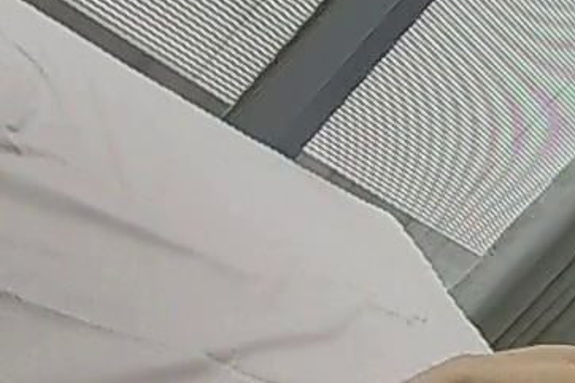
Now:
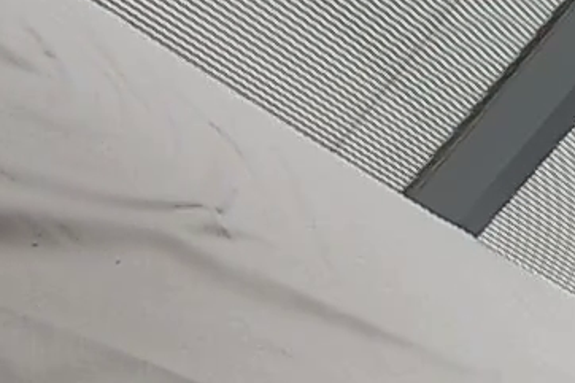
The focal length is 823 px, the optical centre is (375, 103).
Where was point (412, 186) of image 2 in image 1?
[241, 96]
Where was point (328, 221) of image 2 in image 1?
[127, 140]
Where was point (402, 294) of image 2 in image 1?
[193, 207]
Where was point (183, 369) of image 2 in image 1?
out of view
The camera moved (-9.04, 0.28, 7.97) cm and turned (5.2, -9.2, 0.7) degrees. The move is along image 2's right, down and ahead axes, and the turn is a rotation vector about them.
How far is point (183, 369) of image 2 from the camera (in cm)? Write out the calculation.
Same point in image 1: out of view, so can't triangulate
Depth ≈ 49.2 cm
